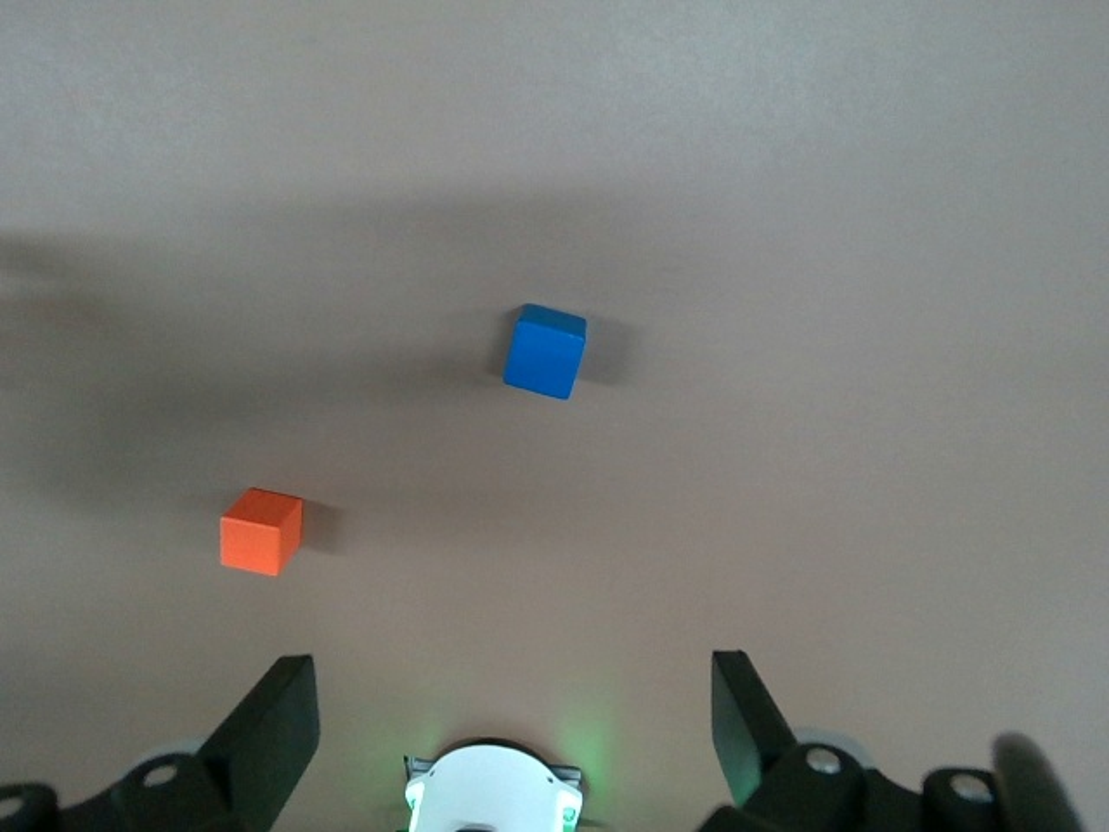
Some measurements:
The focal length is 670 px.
To shift the view from the blue block @ (548, 338) toward the red block @ (264, 524), should the camera pan left or right?

Left

Facing the camera, which way do I nudge the red block @ (264, 524) so it gets nearer the blue block @ (548, 338), my right or left?

Left

Scanning upward from the bottom edge of the image, which of the blue block @ (548, 338) or the red block @ (264, 524) do you hit first?

The red block

